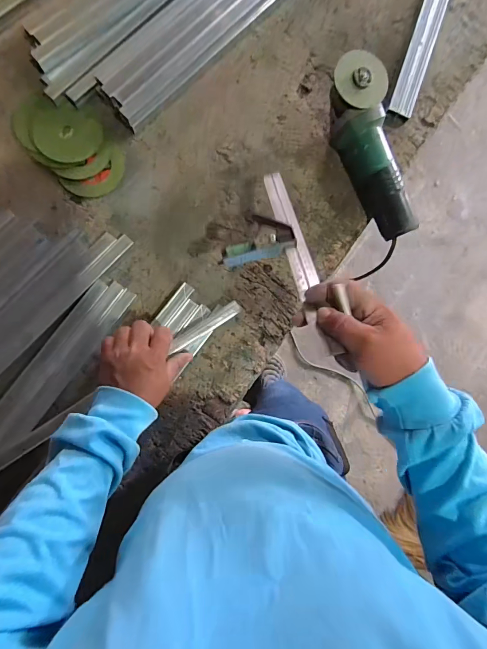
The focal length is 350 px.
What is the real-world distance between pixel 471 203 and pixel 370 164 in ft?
3.779

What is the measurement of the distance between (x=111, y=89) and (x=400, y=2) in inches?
21.25

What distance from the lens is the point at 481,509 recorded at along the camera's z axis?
0.999ft

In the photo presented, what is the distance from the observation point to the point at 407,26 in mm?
617

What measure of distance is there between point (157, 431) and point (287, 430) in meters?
0.200

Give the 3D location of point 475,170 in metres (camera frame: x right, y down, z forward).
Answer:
(0.934, -0.619, 1.393)

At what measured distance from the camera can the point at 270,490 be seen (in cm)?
32.7

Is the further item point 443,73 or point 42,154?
point 443,73

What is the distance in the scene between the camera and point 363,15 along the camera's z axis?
0.607 metres

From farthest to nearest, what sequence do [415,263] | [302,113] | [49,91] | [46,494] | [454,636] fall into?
[415,263] → [302,113] → [49,91] → [46,494] → [454,636]

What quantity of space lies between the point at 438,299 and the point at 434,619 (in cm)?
133.4

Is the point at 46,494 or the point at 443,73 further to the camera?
the point at 443,73

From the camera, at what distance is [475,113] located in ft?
4.841

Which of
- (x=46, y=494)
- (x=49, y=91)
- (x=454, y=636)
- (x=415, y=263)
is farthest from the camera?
(x=415, y=263)

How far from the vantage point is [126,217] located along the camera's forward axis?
21.42 inches

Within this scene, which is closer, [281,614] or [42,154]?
[281,614]

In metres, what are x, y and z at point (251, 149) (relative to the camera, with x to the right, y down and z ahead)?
(0.014, -0.291, 0.575)

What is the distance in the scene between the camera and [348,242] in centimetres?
58.4

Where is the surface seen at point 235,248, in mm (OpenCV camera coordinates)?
(-10, -96, 436)

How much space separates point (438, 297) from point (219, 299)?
1.118m

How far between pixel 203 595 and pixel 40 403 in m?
0.383

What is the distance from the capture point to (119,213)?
0.544 meters

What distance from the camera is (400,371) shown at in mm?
321
